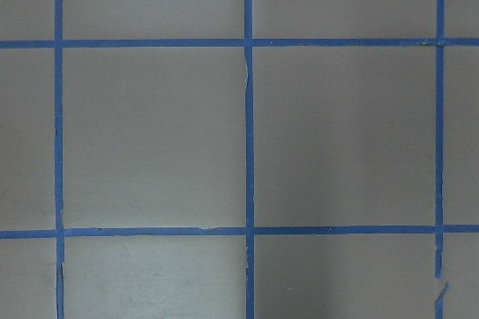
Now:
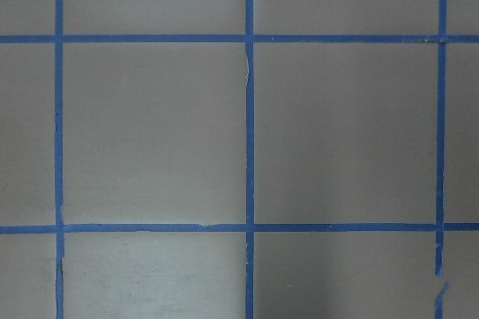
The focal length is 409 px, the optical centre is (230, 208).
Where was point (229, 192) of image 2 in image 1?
[229, 196]
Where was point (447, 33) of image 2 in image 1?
[445, 35]
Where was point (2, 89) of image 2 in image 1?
[2, 94]
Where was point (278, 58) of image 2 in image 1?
[277, 62]
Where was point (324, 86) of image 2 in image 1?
[323, 90]
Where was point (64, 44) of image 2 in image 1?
[64, 49]
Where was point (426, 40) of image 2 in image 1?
[424, 43]
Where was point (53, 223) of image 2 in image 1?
[53, 227]
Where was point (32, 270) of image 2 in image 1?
[32, 275]
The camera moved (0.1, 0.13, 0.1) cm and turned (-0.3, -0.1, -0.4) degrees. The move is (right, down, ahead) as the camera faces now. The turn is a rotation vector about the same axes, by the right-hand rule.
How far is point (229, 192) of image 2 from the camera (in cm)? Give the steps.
In image 1: (229, 196)
Lens distortion: small
Without the rotation = (229, 196) rotated by (0.3, 0.1, 0.4) degrees = (230, 194)
Parallax in y = 194 − 192 = 2 px, too small to triangulate
Depth ≈ 51.9 cm
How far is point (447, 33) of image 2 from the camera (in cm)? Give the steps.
In image 1: (445, 35)
Lens distortion: small
Without the rotation = (445, 35) rotated by (0.3, 0.1, 0.4) degrees = (448, 34)
Parallax in x = 448 − 447 = 1 px, too small to triangulate
Depth ≈ 51.8 cm
